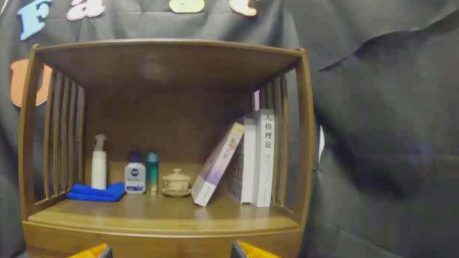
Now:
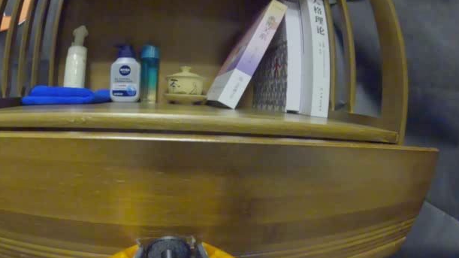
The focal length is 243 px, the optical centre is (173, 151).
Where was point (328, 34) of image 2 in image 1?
[275, 144]
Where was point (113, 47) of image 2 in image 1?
[126, 153]
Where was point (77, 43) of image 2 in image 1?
[98, 147]
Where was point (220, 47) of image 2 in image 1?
[202, 147]
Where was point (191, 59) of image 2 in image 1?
[181, 159]
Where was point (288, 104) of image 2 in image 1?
[243, 200]
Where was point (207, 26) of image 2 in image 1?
[194, 127]
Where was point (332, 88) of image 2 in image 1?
[275, 185]
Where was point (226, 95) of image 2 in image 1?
[200, 198]
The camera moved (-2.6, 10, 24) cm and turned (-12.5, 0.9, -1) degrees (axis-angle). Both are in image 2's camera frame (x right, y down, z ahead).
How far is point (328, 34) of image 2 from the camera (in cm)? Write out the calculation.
In image 1: (275, 144)
Lens distortion: too large to triangulate
Depth ≈ 29.4 cm
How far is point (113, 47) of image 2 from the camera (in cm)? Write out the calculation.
In image 1: (126, 153)
Lens distortion: too large to triangulate
Depth ≈ 47.6 cm
